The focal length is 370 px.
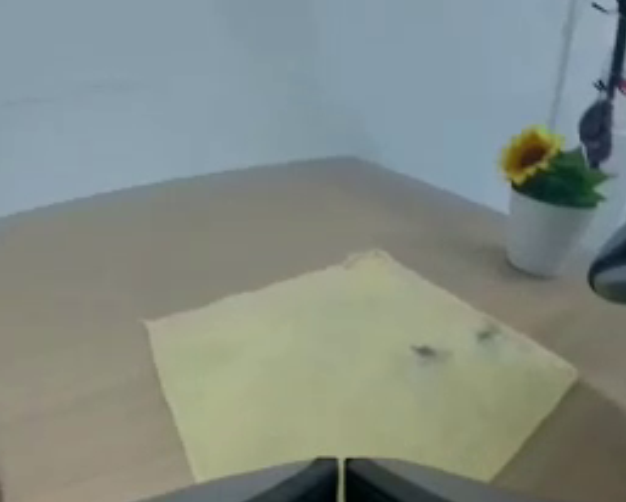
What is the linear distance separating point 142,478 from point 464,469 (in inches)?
7.82

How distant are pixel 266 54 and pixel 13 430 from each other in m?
0.81

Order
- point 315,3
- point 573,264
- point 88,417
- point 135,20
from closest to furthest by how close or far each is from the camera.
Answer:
point 88,417, point 573,264, point 135,20, point 315,3

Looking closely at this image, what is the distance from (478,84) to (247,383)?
48.12 inches

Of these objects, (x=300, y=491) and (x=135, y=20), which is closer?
(x=300, y=491)

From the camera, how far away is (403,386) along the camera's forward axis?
0.26 m

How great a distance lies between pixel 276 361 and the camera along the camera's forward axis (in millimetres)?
285

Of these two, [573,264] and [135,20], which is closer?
[573,264]

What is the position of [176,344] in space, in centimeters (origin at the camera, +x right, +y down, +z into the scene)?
(-12.0, 8.1, 30.5)

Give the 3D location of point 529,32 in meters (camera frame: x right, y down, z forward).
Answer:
(0.775, -0.812, 1.121)

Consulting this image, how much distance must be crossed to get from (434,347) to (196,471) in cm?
20.9

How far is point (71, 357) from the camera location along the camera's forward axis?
0.942ft

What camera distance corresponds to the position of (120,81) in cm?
66.3

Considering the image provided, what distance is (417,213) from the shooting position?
0.60 meters

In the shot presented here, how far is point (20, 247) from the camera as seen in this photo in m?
0.50

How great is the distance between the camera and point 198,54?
2.338 ft

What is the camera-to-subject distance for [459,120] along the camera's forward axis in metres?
1.13

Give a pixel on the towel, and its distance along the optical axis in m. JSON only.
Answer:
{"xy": [359, 369], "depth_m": 0.277}
